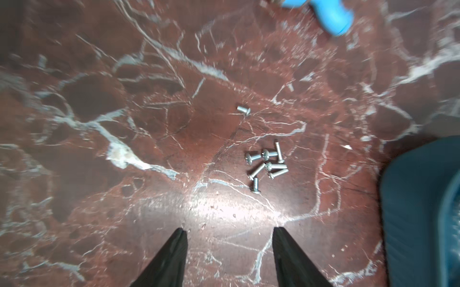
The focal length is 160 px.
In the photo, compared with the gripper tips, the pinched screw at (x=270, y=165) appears higher.
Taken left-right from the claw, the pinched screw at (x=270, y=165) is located 1.7 in right.
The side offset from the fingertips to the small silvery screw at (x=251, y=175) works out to 0.9 in right.
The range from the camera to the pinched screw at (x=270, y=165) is 6.8 in.
